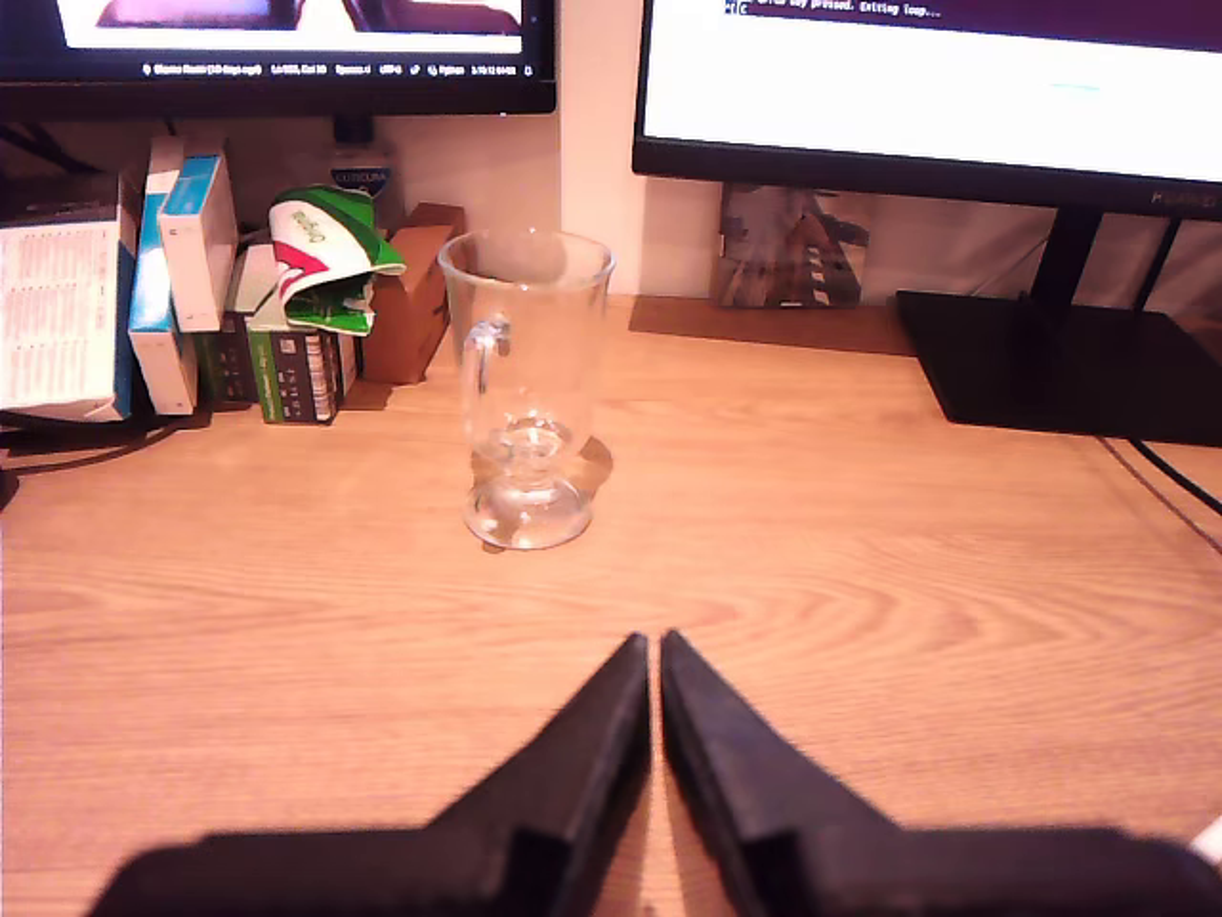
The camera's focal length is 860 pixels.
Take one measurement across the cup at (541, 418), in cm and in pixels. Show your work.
Real size ≈ 12.6 cm
Edge pixels: (523, 226), (554, 545)
Apparent size = sqrt((554 - 523)^2 + (545 - 226)^2) = 321 px
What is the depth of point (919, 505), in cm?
39.4
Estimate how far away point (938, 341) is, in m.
0.540
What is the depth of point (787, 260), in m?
0.581
